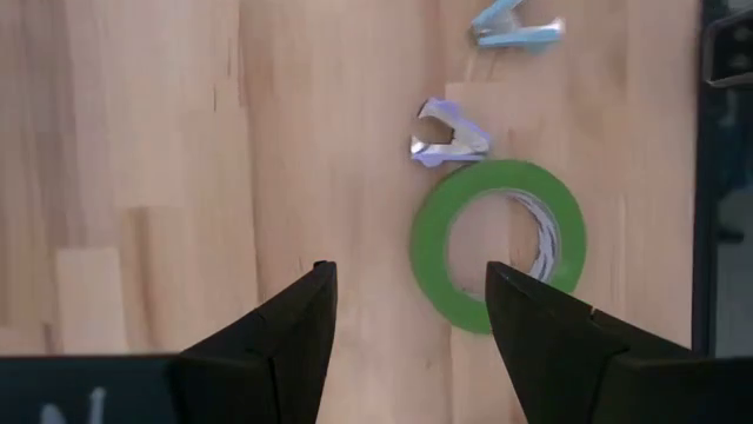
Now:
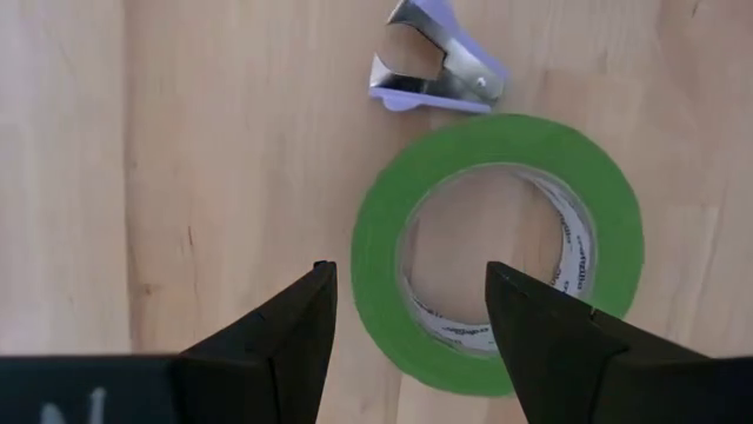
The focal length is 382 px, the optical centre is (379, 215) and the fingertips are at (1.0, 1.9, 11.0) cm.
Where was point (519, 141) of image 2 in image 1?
[505, 175]
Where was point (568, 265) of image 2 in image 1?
[544, 245]
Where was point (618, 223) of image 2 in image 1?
[568, 215]
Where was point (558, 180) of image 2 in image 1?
[530, 194]
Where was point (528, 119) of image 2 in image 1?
[506, 161]
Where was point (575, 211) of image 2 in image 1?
[543, 211]
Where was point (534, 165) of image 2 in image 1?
[515, 187]
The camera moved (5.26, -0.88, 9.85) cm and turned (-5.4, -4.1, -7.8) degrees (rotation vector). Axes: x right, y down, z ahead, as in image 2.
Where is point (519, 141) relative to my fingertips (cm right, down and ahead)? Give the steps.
In image 1: (505, 175)
Lens distortion: small
With the camera's turn undone = (505, 175) rotated by (5.4, 4.1, 7.8) degrees = (545, 157)
Shift in x = 545 − 519 = 26 px
Pixels from centre = 545 − 379 = 166 px
Depth = (focal length × move right − pixels from centre × move ahead) / shift = (382 × 5.26 − 166 × 9.85) / 26 = (2009.32 − 1635.1) / 26 = 374.22 / 26 = 14.4 cm
Right of the camera = (x − centre x) × depth / focal length = (519 − 379) × 14.4 / 382 = 5.3 cm
Down from the camera = (y − centre y) × depth / focal length = (141 − 215) × 14.4 / 382 = -2.8 cm
Offset = (right, down, depth) − fingertips = (5.3, -2.8, 14.4) − (1.0, 1.9, 11.0) = (4.3, -4.7, 3.4) cm
Between the fingers? no
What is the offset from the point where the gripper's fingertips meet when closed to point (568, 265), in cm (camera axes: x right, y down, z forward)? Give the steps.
In image 1: (544, 245)
Lens distortion: small
With the camera's turn undone = (544, 245) rotated by (5.4, 4.1, 7.8) degrees = (573, 234)
Shift in y = 234 − 265 = -31 px
Pixels from centre = 234 − 215 = 19 px
Depth = (focal length × move down − pixels from centre × move ahead) / shift = (382 × (-0.88) − 19 × 9.85) / (-31) = (-336.16 − 187.15) / (-31) = -523.31 / (-31) = 16.9 cm
Right of the camera = (x − centre x) × depth / focal length = (568 − 379) × 16.9 / 382 = 8.4 cm
Down from the camera = (y − centre y) × depth / focal length = (265 − 215) × 16.9 / 382 = 2.2 cm
Offset = (right, down, depth) − fingertips = (8.4, 2.2, 16.9) − (1.0, 1.9, 11.0) = (7.4, 0.3, 5.9) cm
Between the fingers? no
